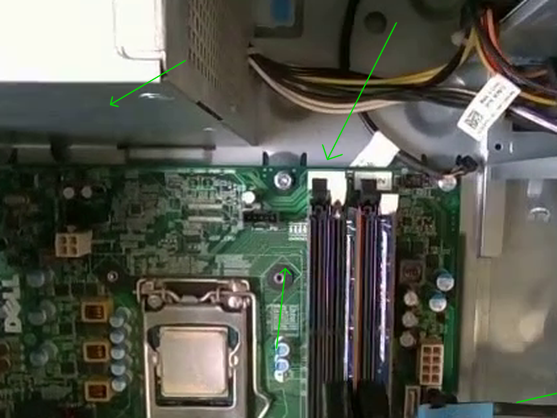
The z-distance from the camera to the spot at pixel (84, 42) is 3.5 inches.
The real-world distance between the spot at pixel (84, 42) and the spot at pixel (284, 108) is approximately 6.1 inches.
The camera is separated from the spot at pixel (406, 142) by 9.3 inches.
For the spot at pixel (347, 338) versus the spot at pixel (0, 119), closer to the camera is the spot at pixel (0, 119).
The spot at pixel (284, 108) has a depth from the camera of 9.4 inches.
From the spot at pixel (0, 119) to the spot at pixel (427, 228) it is 6.6 inches.
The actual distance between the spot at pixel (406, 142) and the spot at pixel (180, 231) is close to 4.3 inches.
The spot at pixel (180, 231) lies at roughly 9.2 inches from the camera.
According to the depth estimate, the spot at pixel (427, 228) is 9.0 inches from the camera.
